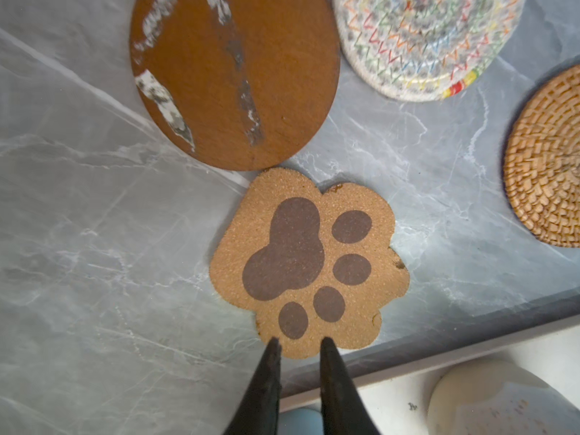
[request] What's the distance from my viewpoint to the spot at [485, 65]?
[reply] Around 0.132 m.
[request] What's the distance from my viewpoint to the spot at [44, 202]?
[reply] Around 0.156 m.
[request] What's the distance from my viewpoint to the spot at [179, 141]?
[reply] Around 0.137 m.
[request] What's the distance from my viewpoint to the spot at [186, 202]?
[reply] Around 0.155 m.
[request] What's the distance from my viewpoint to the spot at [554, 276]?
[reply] Around 0.163 m.
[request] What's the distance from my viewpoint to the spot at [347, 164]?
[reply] Around 0.150 m.
